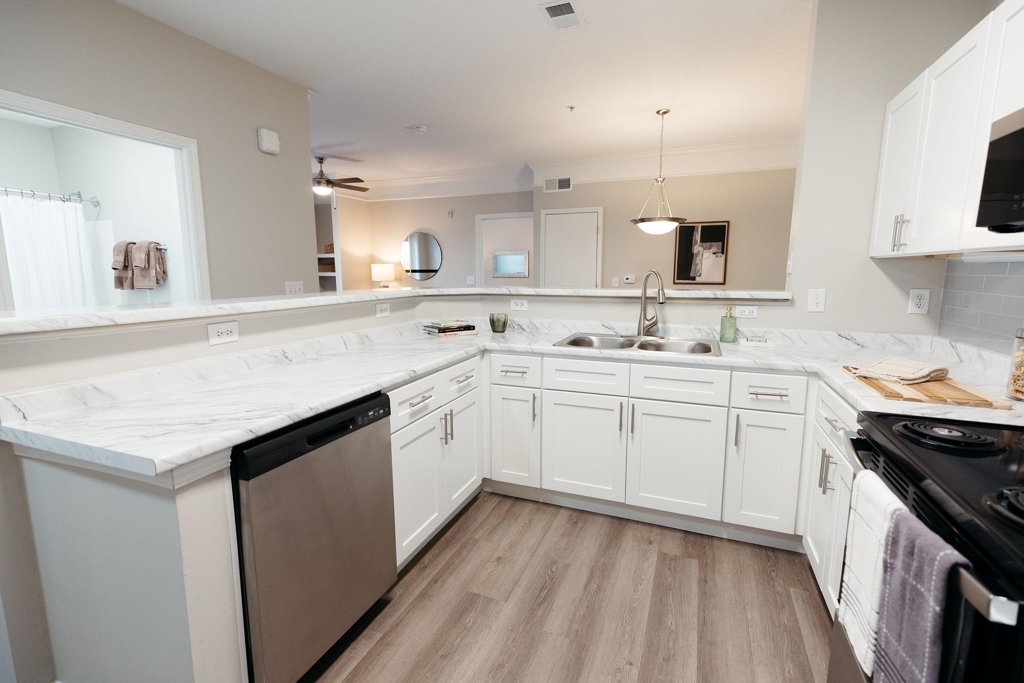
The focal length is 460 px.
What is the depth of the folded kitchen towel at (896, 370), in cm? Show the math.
Edges: (844, 367), (948, 373)
Physical size ~ 35.7 cm
Size in pixels = sqrt((948 - 844)**2 + (373 - 367)**2) = 104 px
Depth = focal length * physical size / size in pixels = 460 * 35.7 / 104 = 157.9 cm
